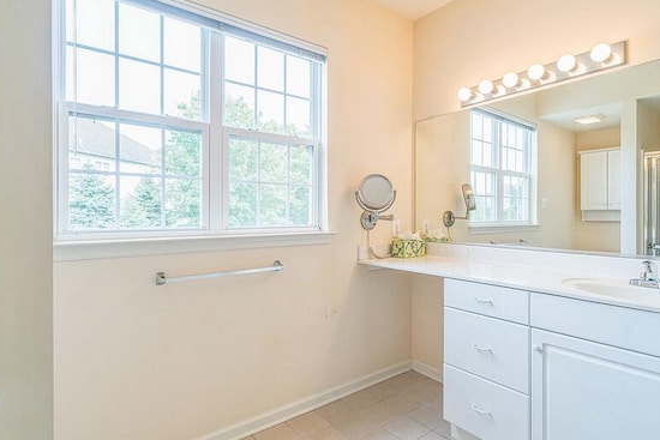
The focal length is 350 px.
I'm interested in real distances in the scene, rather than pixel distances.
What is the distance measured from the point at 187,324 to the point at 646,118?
2392mm

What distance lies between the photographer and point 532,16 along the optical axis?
197 centimetres

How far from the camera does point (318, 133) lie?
224 centimetres

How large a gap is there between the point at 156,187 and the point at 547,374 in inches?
75.1

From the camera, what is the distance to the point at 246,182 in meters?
1.98

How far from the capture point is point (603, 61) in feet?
5.54

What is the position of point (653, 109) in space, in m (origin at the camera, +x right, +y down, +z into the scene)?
(1.50, -0.51, 1.56)

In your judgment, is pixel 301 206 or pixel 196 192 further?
pixel 301 206

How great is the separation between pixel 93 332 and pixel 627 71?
8.87 feet

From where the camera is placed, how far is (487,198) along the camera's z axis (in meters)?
2.25

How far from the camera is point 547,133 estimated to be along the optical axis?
1963mm

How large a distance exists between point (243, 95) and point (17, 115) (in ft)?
4.69

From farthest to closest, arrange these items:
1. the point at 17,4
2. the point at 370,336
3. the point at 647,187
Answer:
the point at 370,336 > the point at 647,187 > the point at 17,4

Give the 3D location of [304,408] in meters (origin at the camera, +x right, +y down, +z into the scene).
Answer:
(-0.15, 1.12, 2.14)

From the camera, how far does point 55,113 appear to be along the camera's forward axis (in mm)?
1474

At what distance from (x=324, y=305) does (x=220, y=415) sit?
797 millimetres

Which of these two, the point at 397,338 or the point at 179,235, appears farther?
the point at 397,338

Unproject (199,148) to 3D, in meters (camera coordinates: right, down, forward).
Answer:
(-0.65, -0.36, 1.83)

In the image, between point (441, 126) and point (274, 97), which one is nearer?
point (274, 97)

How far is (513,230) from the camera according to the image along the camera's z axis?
2.13 metres

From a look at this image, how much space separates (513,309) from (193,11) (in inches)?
80.7

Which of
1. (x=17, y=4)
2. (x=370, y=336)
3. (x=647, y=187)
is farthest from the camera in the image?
(x=370, y=336)

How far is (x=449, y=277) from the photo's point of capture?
1.79 meters
